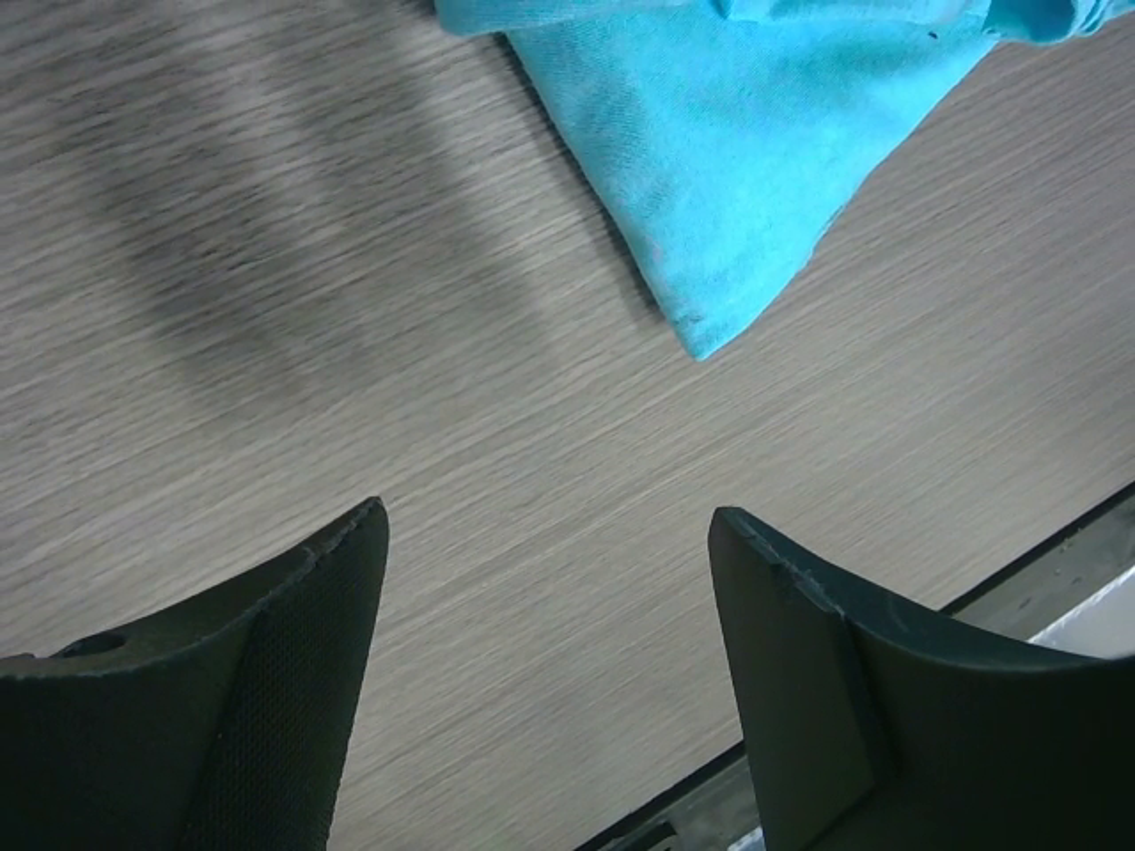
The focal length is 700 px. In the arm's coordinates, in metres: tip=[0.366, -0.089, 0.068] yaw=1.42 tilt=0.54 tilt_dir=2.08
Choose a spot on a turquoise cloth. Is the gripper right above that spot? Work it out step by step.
Turquoise cloth: pixel (722, 123)
Spot straight below the gripper: (469, 401)
Error right in the image ≈ 0.055 m
Error up in the image ≈ 0.071 m
Image right, in the arm's axes = (cos(yaw), sin(yaw)) = (cos(1.42), sin(1.42)) = (0.150, 0.989)
Image up, in the arm's axes = (-sin(yaw), cos(yaw)) = (-0.989, 0.150)
Move = error right * image right + error up * image up = 0.055 * (0.150, 0.989) + 0.071 * (-0.989, 0.150) = (-0.062, 0.065) m
Goal = tip + move = (0.366, -0.089) + (-0.062, 0.065) = (0.304, -0.024) m
Distance to move = sqrt((-0.062)^2 + 0.065^2) = 0.090 m
Lined up (within 0.02 m)? 0.090 >= 0.02, so no
